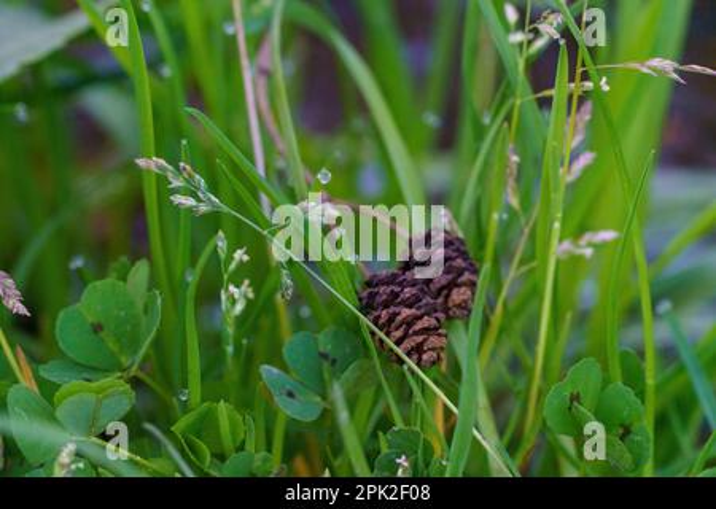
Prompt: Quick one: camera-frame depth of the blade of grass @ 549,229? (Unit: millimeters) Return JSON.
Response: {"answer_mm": 280}

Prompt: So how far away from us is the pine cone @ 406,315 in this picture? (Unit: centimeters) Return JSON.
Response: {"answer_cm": 26.0}

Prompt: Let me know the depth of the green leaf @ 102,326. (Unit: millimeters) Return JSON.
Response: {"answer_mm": 271}

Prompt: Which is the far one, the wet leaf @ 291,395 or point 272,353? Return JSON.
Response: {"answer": "point 272,353"}

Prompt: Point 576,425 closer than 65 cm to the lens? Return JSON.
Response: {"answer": true}

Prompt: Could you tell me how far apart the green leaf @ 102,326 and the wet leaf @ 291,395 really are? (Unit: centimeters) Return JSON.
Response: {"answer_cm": 3.4}

